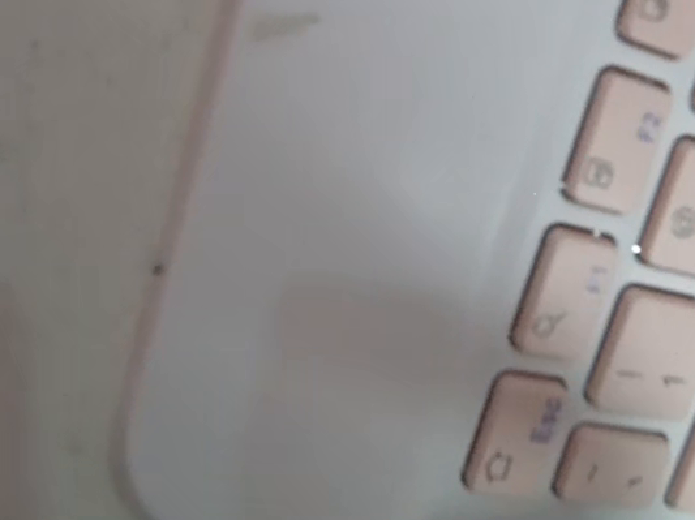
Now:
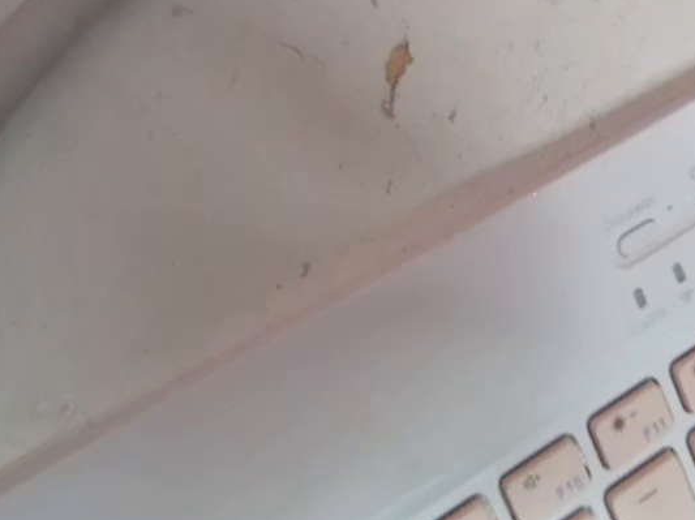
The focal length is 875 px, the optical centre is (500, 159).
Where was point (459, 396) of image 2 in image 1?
out of view
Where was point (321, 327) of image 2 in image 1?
out of view
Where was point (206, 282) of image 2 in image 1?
out of view
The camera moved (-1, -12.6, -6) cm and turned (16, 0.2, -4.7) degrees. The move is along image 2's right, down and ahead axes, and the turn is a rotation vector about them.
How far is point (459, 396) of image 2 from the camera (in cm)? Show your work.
In image 1: out of view, so can't triangulate
Depth: about 13.6 cm
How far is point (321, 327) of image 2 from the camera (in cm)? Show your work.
In image 1: out of view, so can't triangulate
Depth: about 12.8 cm
